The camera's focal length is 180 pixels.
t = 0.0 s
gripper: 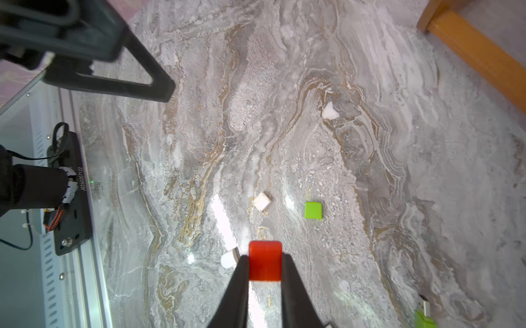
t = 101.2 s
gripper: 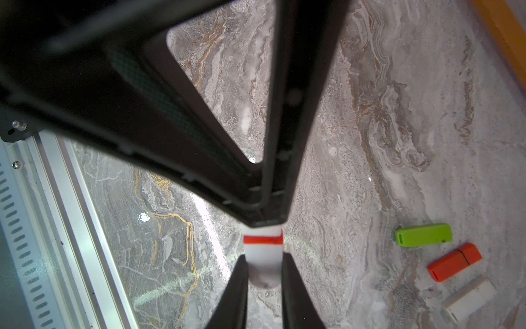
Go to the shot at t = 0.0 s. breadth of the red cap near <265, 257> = 0.6 inches
